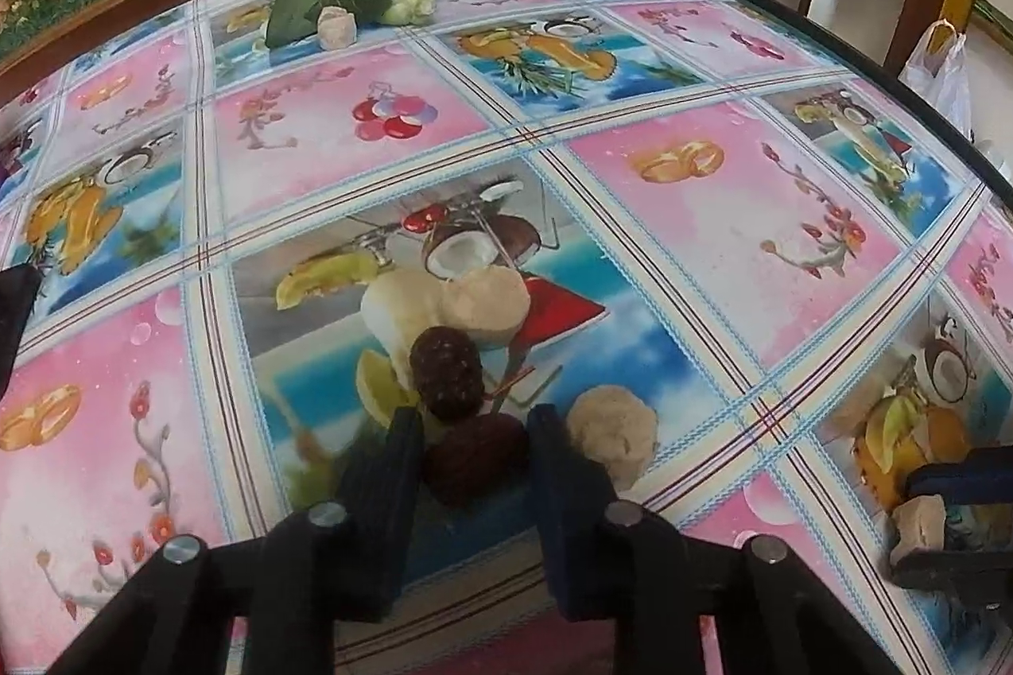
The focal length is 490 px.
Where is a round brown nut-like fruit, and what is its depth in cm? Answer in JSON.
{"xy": [446, 370], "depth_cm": 12.5}
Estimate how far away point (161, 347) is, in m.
0.148
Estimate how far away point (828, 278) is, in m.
0.158
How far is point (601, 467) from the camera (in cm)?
9.4
